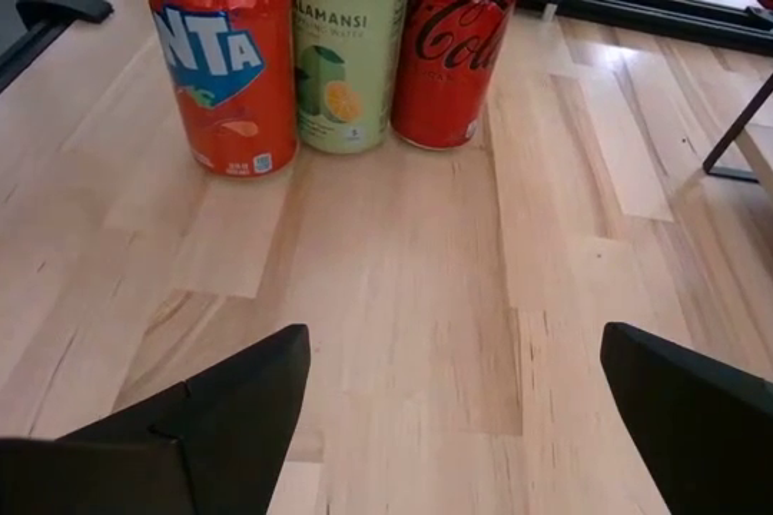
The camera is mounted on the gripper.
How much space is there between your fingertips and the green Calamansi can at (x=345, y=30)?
203 mm
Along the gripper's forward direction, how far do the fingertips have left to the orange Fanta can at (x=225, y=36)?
141 mm
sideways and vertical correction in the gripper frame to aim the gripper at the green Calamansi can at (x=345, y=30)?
49 mm to the left and 84 mm up
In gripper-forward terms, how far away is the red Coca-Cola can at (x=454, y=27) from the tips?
198 mm
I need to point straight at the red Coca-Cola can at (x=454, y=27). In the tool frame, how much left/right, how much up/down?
10 mm to the right and 88 mm up
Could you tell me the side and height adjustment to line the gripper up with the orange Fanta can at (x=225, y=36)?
100 mm to the left and 78 mm up
